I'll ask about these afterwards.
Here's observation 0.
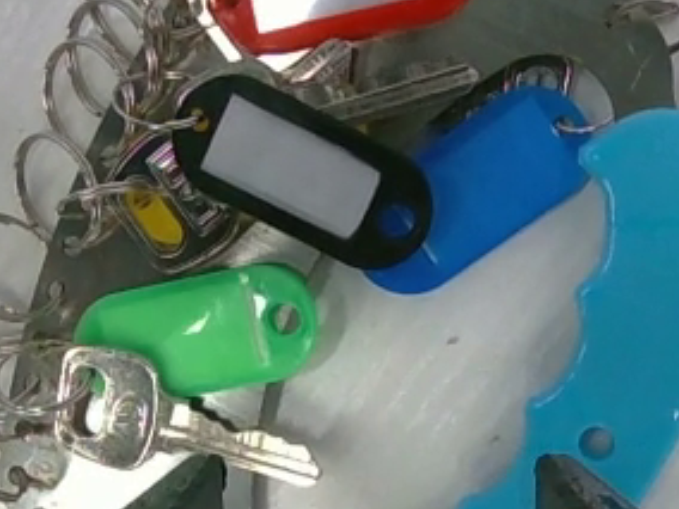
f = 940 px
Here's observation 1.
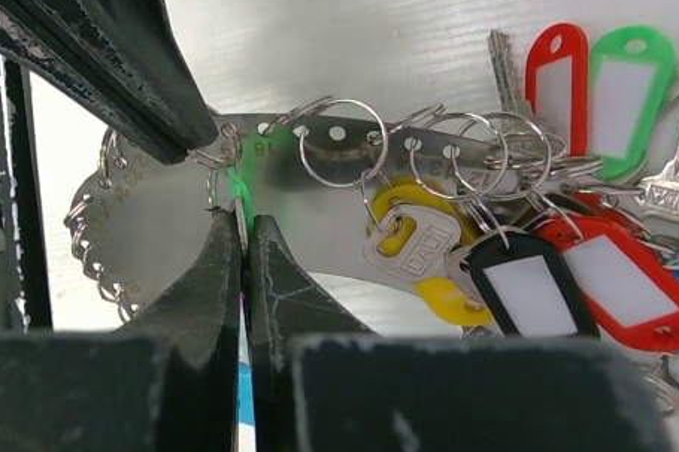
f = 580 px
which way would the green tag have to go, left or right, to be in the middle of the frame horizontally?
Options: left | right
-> left
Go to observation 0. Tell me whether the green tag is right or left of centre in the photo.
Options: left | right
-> left
